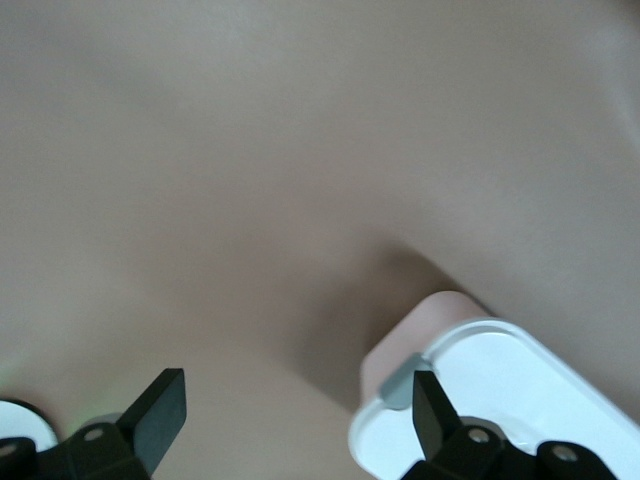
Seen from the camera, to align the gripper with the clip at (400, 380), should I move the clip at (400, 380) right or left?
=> left
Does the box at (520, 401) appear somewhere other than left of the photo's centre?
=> yes
